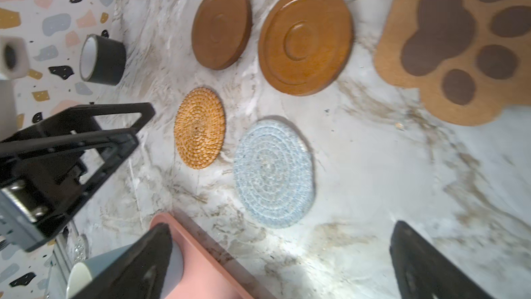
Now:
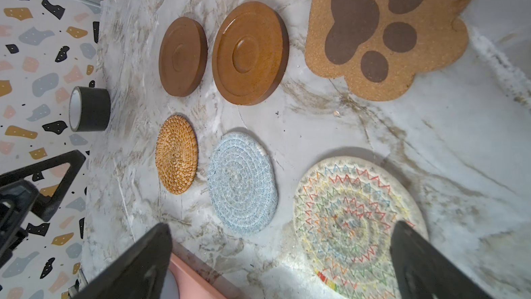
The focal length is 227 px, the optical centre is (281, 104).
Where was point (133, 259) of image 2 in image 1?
on the gripper
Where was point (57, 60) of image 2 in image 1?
[71, 1]
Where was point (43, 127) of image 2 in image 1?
[49, 69]
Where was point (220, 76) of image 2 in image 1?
[266, 58]
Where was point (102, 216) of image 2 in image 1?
hidden
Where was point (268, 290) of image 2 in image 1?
[287, 285]
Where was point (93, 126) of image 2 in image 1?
[107, 80]
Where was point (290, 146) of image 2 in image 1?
[336, 148]
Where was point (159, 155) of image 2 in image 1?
[178, 125]
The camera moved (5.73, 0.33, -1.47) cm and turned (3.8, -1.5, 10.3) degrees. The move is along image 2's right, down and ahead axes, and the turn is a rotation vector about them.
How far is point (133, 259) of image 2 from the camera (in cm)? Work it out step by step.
Match in image 1: it moves with the camera, so can't triangulate
Estimated depth ≈ 7.2 cm
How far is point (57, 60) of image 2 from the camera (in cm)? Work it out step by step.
Match in image 1: (71, 1)
Lens distortion: small, but non-square pixels can throw off triangulation
Estimated depth ≈ 56.4 cm
